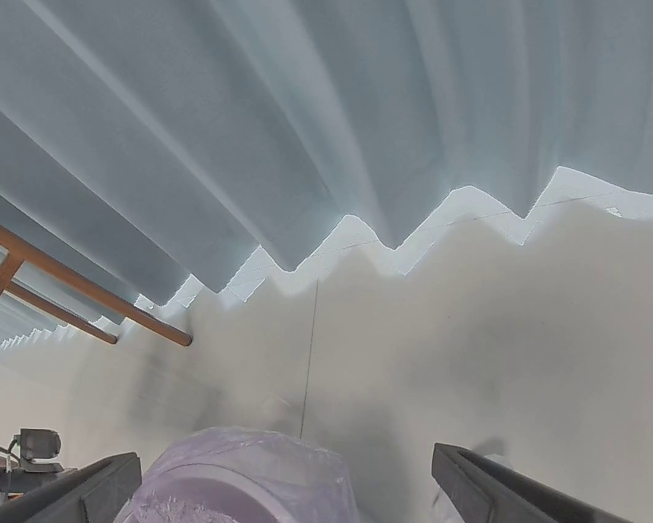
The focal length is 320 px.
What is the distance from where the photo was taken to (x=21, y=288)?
55.6cm

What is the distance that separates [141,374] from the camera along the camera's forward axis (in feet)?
2.04

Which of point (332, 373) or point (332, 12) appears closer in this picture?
point (332, 12)

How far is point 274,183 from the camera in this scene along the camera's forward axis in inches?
19.08

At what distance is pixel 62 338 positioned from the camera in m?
0.88

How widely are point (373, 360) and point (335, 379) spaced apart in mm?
64

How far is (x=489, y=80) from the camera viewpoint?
1.110 ft

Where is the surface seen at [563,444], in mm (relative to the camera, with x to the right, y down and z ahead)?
(279, 196, 285)

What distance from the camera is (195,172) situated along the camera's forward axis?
0.42 m

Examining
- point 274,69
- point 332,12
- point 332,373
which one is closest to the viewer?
point 332,12

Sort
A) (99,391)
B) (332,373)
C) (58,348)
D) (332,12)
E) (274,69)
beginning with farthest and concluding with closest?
(58,348), (99,391), (332,373), (274,69), (332,12)

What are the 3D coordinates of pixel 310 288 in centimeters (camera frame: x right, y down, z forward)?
(-2.9, 4.8, 58.7)

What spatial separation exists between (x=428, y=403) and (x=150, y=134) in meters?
0.56

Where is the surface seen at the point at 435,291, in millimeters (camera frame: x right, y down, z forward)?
(168, 44, 483)

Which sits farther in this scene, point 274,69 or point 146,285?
point 146,285

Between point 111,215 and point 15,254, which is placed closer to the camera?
point 15,254

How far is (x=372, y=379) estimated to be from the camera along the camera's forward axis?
43.7 centimetres

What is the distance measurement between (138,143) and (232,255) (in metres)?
0.28

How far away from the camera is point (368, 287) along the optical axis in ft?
1.77

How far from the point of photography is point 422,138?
437 millimetres

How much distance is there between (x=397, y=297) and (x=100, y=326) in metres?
0.78

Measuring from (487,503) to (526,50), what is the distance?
0.41 m

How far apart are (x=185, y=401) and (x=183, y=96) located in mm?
509
